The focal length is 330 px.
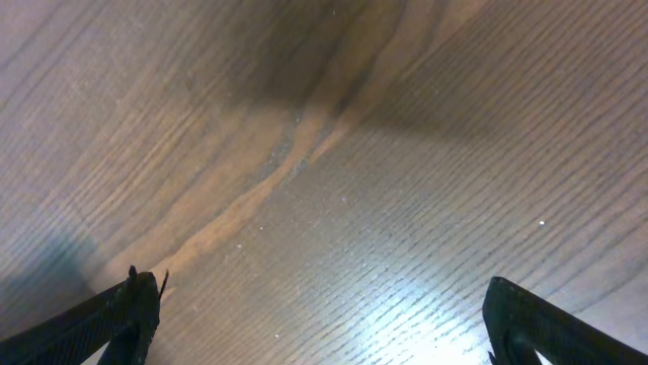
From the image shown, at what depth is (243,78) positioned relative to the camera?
0.718ft

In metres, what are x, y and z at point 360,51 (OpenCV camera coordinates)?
(0.024, -0.079, 0.200)

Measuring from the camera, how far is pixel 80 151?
25.4 centimetres

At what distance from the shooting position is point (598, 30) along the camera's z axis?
0.562ft

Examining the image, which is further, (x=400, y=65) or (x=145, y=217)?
(x=145, y=217)

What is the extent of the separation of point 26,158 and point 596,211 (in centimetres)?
40.4

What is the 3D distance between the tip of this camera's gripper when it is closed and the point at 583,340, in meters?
0.06

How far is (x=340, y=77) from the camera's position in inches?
8.03

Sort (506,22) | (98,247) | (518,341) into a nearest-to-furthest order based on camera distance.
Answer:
(518,341)
(506,22)
(98,247)

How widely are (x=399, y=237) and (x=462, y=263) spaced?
0.129 ft

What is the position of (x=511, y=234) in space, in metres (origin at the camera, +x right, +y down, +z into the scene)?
(0.110, 0.031, 0.189)

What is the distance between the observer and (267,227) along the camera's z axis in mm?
223

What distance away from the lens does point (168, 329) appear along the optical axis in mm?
247

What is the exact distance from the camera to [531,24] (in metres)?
0.18

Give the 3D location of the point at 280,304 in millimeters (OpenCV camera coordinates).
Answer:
(-27, 85, 225)

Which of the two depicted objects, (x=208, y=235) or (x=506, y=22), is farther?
(x=208, y=235)

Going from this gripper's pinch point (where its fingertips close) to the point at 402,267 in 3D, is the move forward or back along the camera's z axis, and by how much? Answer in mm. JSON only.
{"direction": "forward", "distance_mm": 109}

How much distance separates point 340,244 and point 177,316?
0.14 m

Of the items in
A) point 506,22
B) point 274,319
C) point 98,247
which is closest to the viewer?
point 506,22

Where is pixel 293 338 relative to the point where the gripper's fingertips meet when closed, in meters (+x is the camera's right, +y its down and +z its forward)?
(-0.019, 0.073, 0.130)

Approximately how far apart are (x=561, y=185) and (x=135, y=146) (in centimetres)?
28.0

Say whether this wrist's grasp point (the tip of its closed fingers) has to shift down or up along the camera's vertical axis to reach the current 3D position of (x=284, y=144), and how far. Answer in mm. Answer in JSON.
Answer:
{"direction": "up", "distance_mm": 59}

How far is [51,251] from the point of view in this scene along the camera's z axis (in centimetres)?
26.8

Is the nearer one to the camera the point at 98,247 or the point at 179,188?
the point at 179,188

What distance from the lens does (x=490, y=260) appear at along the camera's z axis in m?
0.19

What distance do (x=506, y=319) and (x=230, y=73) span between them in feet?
0.67

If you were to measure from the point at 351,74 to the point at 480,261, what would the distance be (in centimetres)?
13.6
